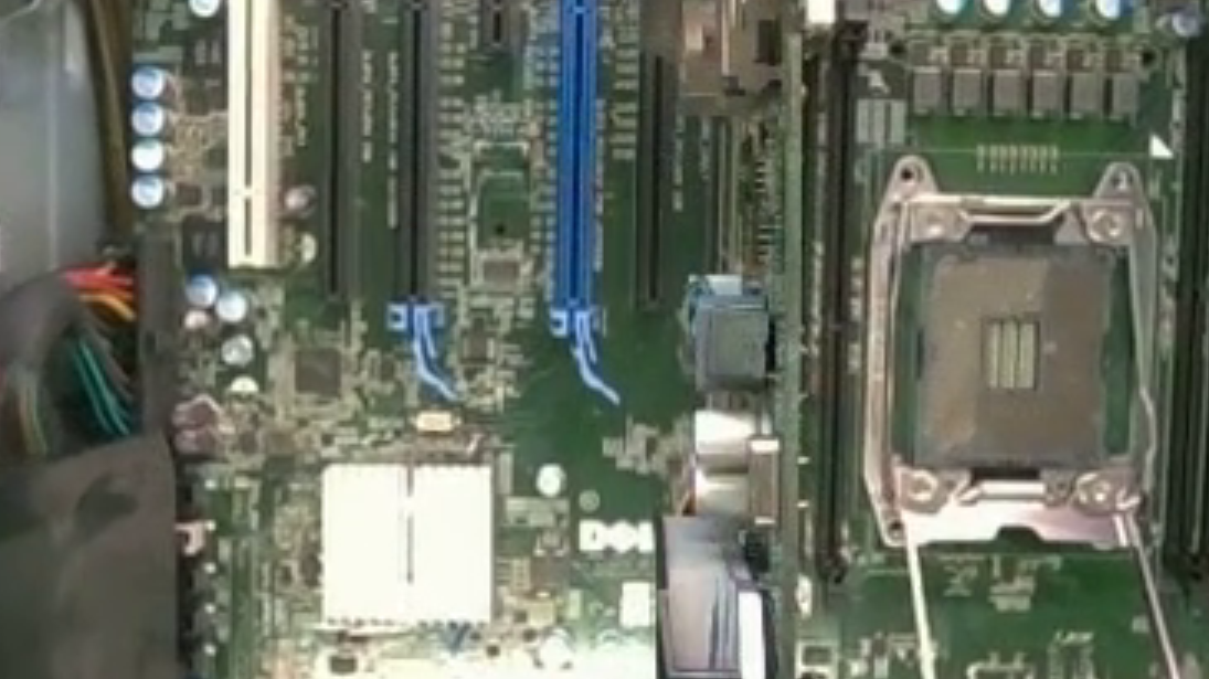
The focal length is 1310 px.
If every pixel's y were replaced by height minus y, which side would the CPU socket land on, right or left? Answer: right
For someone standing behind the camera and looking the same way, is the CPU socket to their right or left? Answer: right
